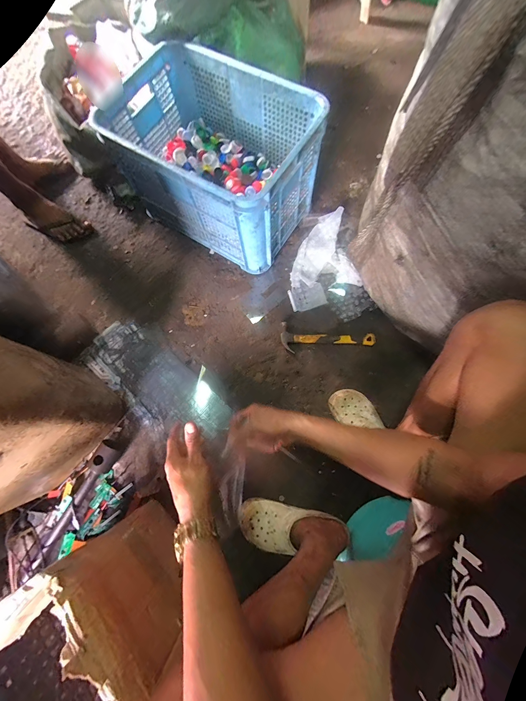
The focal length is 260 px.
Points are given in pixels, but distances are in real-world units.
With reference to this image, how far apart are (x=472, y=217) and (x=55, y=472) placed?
3.150 feet

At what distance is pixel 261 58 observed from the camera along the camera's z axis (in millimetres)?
746

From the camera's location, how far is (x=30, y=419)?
41.9 centimetres

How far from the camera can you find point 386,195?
1.656 feet

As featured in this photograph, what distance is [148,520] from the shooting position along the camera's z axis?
1.819 ft

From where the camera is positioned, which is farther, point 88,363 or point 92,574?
point 88,363

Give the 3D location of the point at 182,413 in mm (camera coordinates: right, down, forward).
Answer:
(-228, 180, 738)

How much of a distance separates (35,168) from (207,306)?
726 mm

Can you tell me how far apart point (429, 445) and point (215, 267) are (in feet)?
2.495

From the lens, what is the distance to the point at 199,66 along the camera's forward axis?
67.5 cm

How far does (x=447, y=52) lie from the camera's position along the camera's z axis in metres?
0.322

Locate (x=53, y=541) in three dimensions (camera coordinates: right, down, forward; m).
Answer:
(-0.520, 0.475, 0.641)

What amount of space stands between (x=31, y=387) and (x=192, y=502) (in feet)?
1.097

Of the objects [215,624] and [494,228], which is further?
[494,228]

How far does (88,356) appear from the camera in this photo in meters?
0.778

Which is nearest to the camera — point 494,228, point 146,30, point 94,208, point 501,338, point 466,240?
point 501,338

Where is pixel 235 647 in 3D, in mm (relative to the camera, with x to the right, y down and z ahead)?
(-28, 302, 262)

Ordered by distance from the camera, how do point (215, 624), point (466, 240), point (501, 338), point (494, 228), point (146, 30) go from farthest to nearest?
point (146, 30) → point (466, 240) → point (494, 228) → point (501, 338) → point (215, 624)

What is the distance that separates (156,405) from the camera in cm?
74.9

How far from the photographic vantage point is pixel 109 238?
88.0 cm

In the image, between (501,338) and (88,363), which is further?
(88,363)

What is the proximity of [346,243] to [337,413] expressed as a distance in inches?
21.80

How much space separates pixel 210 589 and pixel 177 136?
1.102m
